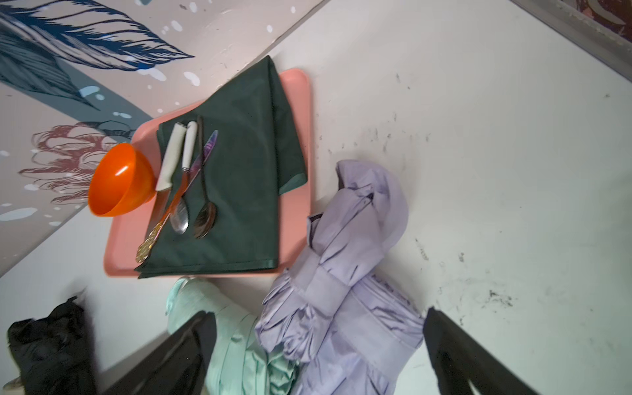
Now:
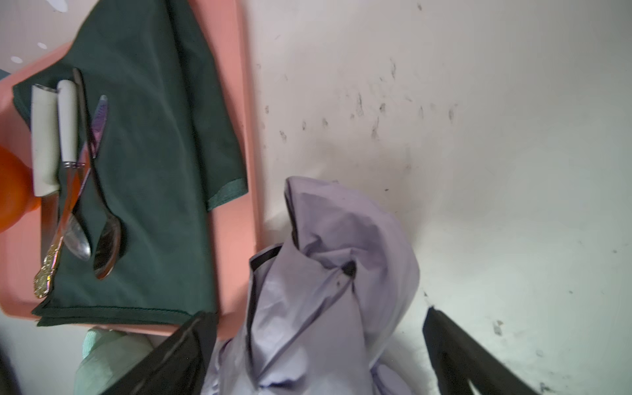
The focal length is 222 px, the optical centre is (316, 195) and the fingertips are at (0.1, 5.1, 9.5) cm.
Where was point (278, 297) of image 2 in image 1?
[333, 214]
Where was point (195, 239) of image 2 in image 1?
[268, 212]
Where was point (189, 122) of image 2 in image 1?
[274, 143]
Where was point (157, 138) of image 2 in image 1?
[250, 152]
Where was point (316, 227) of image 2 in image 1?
[355, 179]
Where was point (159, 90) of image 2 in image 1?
[257, 126]
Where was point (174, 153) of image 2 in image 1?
[261, 161]
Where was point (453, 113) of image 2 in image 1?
[428, 138]
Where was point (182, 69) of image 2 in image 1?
[273, 115]
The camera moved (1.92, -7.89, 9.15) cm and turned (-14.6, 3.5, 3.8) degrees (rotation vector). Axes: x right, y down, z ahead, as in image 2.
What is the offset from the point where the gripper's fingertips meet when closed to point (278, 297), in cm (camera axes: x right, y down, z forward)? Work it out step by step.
Same point in image 1: (333, 214)
Lens distortion: small
Corrected for the turn = (333, 214) rotated by (14.6, -3.5, -3.8) degrees = (319, 156)
Parallax in y = 156 - 297 = -141 px
Pixels from centre = 156 - 195 = -39 px
Depth = (focal length * move down - pixels from centre * move ahead) / parallax = (222 * (-7.89) - (-39) * 9.15) / (-141) = (-1751.58 - (-356.85)) / (-141) = -1394.73 / (-141) = 9.9 cm
Right of the camera: about -1.7 cm
Down from the camera: about 4.2 cm
Offset = (right, down, depth) - fingertips = (-1.7, 4.2, 9.9) - (0.1, 5.1, 9.5) = (-1.8, -0.9, 0.4) cm
Between the fingers? maybe
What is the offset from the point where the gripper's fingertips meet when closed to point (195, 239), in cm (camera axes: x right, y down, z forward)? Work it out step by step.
Same point in image 1: (268, 212)
Lens distortion: small
Corrected for the turn = (268, 212) rotated by (14.6, -3.5, -3.8) degrees = (252, 159)
Parallax in y = 159 - 239 = -80 px
Pixels from centre = 159 - 195 = -36 px
Depth = (focal length * move down - pixels from centre * move ahead) / parallax = (222 * (-7.89) - (-36) * 9.15) / (-80) = (-1751.58 - (-329.4)) / (-80) = -1422.18 / (-80) = 17.8 cm
Right of the camera: about -9.8 cm
Down from the camera: about 3.3 cm
Offset = (right, down, depth) - fingertips = (-9.8, 3.3, 17.8) - (0.1, 5.1, 9.5) = (-9.9, -1.8, 8.3) cm
Between the fingers? no
